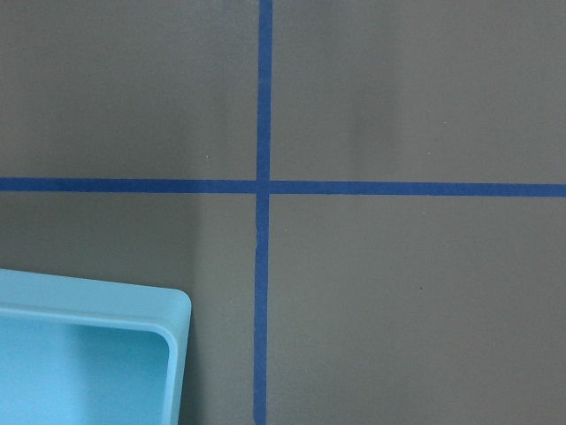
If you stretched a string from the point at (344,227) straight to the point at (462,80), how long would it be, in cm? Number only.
14.4
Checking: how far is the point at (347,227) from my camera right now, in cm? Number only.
31.6
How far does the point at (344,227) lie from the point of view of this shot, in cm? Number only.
31.6
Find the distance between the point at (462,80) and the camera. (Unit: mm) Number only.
313
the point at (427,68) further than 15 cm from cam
Yes
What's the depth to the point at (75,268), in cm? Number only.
30.6
